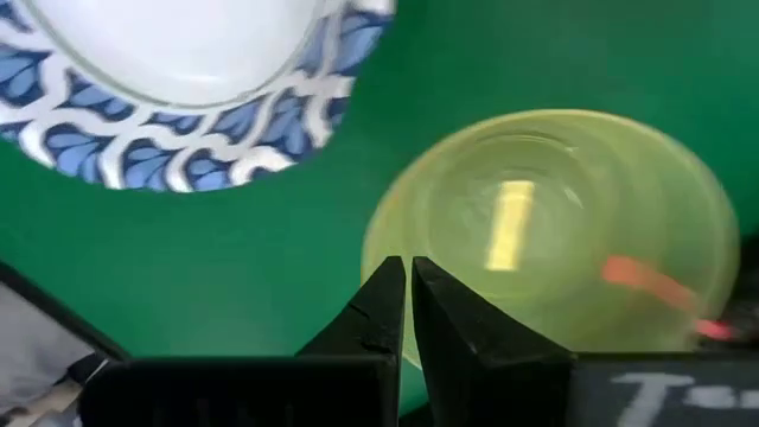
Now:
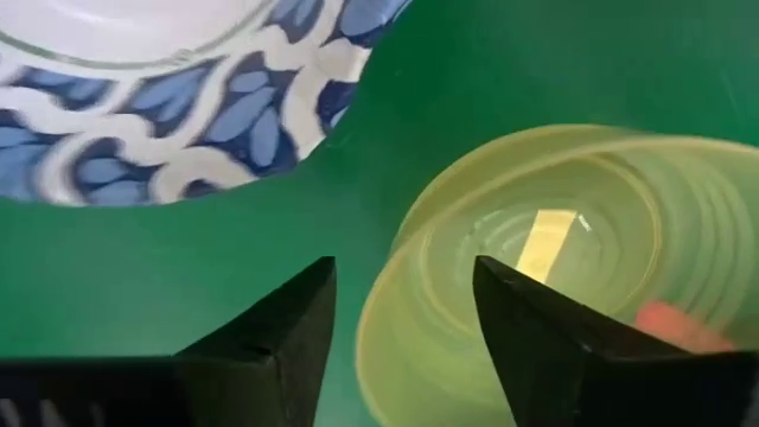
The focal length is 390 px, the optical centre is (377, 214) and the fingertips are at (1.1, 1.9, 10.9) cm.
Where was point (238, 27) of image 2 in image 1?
[278, 73]
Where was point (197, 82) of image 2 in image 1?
[253, 110]
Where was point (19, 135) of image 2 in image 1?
[154, 152]
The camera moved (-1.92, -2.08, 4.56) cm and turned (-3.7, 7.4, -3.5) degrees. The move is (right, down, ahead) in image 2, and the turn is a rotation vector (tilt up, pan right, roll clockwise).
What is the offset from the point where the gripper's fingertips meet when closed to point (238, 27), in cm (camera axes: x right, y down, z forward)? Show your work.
Match in image 1: (278, 73)
Lens distortion: small
Corrected for the turn = (278, 73) rotated by (3.7, -7.4, 3.5) degrees = (229, 29)
Disparity in x = 229 - 238 = -9 px, too small to triangulate
Depth by eye ~ 9.7 cm
Right of the camera = (x - centre x) * depth / focal length = (238 - 377) * 9.7 / 390 = -3.5 cm
Down from the camera = (y - centre y) * depth / focal length = (27 - 214) * 9.7 / 390 = -4.7 cm
From the fingertips = (right, down, depth) - fingertips = (-3.5, -4.7, 9.7) - (1.1, 1.9, 10.9) = (-4.6, -6.6, -1.2) cm
Between the fingers? no
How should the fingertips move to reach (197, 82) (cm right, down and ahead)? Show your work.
Match in image 1: (253, 110)
Lens distortion: small
Corrected for the turn = (253, 110) rotated by (3.7, -7.4, 3.5) degrees = (200, 67)
Disparity in y = 67 - 82 = -15 px
Pixels from centre = 67 - 214 = -147 px
Depth = (focal length * move down - pixels from centre * move ahead) / disparity = (390 * (-2.08) - (-147) * 4.56) / (-15) = (-811.2 - (-670.32)) / (-15) = -140.88 / (-15) = 9.4 cm
Right of the camera = (x - centre x) * depth / focal length = (197 - 377) * 9.4 / 390 = -4.3 cm
Down from the camera = (y - centre y) * depth / focal length = (82 - 214) * 9.4 / 390 = -3.2 cm
From the fingertips = (right, down, depth) - fingertips = (-4.3, -3.2, 9.4) - (1.1, 1.9, 10.9) = (-5.4, -5.1, -1.5) cm
Between the fingers? no
